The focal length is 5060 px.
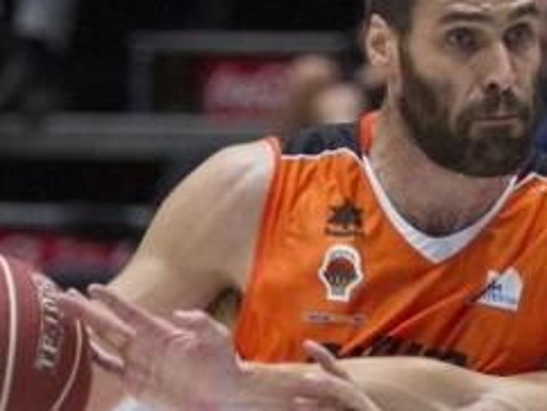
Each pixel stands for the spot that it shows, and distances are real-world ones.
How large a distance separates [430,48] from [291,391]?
937 mm

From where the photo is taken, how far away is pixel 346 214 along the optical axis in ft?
29.3

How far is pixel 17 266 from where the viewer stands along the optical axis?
8.69m

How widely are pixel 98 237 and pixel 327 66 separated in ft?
4.44

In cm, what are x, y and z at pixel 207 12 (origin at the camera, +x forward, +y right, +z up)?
(1962, -26, 75)

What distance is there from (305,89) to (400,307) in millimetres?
6715

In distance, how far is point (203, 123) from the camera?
18536 mm

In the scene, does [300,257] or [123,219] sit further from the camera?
[123,219]

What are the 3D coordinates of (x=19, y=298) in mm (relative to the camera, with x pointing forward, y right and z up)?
(8525, -428, -157)

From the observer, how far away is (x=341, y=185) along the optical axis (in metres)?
9.01

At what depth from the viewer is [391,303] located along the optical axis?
881 centimetres

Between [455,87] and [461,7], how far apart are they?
0.47 ft

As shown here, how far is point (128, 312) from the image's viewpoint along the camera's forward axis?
7863 mm

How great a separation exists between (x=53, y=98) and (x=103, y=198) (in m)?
0.60

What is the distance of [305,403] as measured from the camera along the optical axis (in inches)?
313

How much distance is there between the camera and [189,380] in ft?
25.9

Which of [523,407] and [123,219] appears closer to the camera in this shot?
[523,407]

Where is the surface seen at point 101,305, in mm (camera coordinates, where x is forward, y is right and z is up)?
(7965, -271, -157)

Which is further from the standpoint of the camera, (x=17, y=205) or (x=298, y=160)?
(x=17, y=205)

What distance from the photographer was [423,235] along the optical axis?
349 inches

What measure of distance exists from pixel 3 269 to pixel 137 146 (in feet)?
32.0
